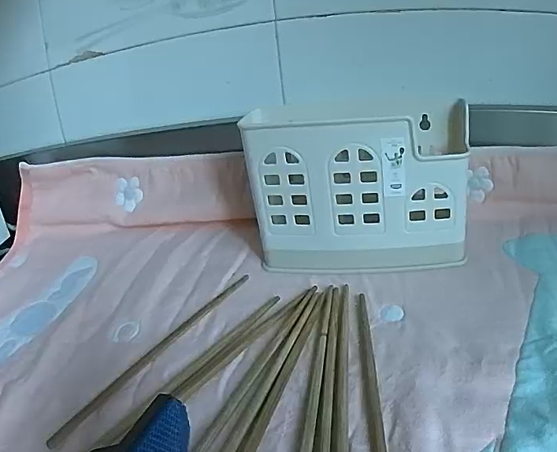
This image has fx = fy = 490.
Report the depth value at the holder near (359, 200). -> roughly 15.9 inches
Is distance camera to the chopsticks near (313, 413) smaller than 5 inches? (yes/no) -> no
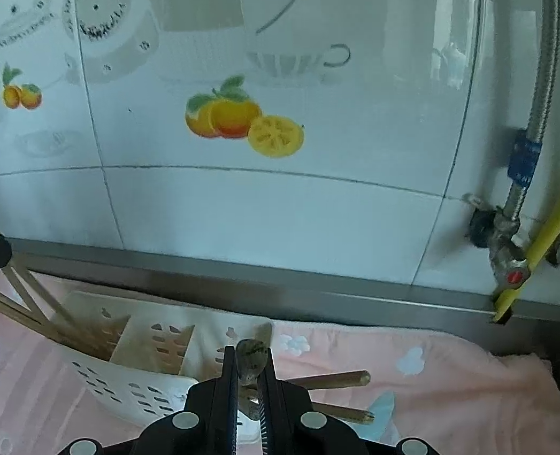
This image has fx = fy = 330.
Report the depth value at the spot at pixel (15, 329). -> roughly 14.3 inches
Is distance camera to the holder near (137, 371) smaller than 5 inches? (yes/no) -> no
